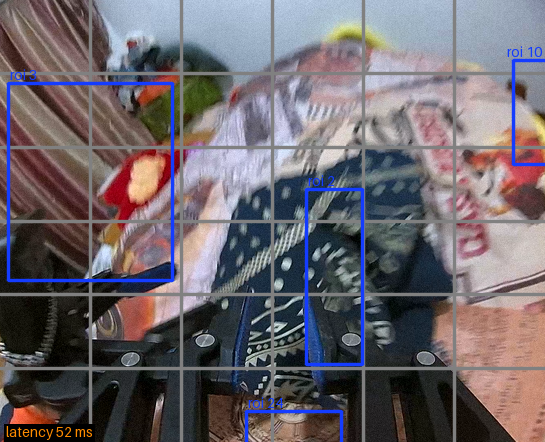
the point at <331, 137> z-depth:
359 millimeters.
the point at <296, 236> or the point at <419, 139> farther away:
The point at <419, 139>.
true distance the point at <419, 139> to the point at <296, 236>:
242 millimeters.
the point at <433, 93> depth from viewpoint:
349 millimeters.
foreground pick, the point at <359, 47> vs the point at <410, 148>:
The point at <410, 148>.
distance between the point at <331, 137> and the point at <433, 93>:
236 millimeters.
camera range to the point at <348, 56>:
523 millimeters.
